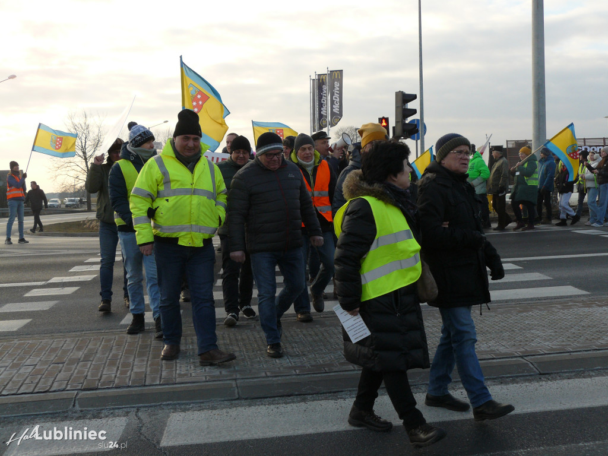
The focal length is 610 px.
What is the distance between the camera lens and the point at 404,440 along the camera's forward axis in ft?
11.8

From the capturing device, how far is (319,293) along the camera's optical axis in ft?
23.3

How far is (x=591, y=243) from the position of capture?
38.5ft

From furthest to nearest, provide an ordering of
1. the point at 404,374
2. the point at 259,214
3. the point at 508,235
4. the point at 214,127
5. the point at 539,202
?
the point at 539,202
the point at 508,235
the point at 214,127
the point at 259,214
the point at 404,374

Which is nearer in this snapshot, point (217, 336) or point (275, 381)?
point (275, 381)

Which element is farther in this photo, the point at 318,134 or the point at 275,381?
the point at 318,134

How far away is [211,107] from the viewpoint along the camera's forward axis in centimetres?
1059

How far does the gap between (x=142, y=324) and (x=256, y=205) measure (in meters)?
1.87

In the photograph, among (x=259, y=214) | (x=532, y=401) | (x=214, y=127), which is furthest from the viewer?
(x=214, y=127)

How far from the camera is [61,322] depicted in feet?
22.6

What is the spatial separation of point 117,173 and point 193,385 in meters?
2.44

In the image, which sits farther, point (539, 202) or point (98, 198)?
point (539, 202)

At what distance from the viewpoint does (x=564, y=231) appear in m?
13.9

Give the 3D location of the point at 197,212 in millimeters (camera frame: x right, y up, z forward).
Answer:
(-880, 125, 5051)

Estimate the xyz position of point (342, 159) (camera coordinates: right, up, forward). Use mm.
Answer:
(616, 1085, 9680)

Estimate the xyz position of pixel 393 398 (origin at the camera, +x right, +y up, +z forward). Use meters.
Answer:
(0.51, -0.96, 3.46)

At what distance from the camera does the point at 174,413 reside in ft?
13.5

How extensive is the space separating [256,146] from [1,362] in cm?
287

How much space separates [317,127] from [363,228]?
36.6 meters

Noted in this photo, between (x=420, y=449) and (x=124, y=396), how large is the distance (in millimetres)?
2137

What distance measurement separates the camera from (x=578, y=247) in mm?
11289

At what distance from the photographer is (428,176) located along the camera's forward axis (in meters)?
3.91

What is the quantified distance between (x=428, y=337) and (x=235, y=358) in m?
1.82
